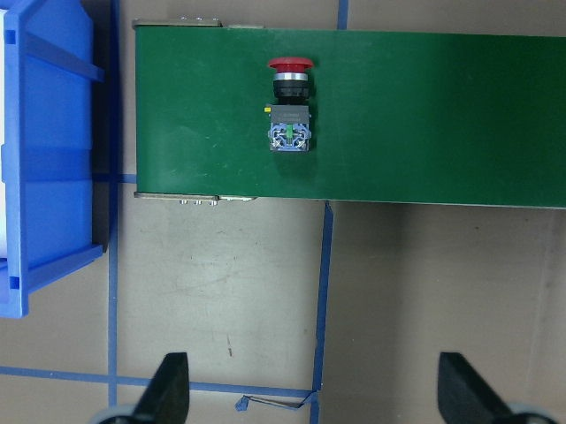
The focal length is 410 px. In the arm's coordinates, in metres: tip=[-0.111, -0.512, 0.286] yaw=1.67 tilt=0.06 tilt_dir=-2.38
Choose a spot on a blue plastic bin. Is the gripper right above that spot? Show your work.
Blue plastic bin: at (49, 74)
Where the gripper would land: (308, 246)
Gap right in the picture ≈ -0.222 m
Gap up in the picture ≈ 0.171 m
Picture right, in the arm's axes = (cos(yaw), sin(yaw)) = (cos(1.67), sin(1.67)) = (-0.099, 0.995)
Picture up, in the arm's axes = (-sin(yaw), cos(yaw)) = (-0.995, -0.099)
Move = gap right × picture right + gap up × picture up = -0.222 × (-0.099, 0.995) + 0.171 × (-0.995, -0.099) = (-0.148, -0.238) m
Target = tip + move = (-0.111, -0.512) + (-0.148, -0.238) = (-0.259, -0.750) m
Distance to move = √((-0.148)² + (-0.238)²) = 0.280 m
Lined up (within 0.02 m)? 0.280 ≥ 0.02, so no
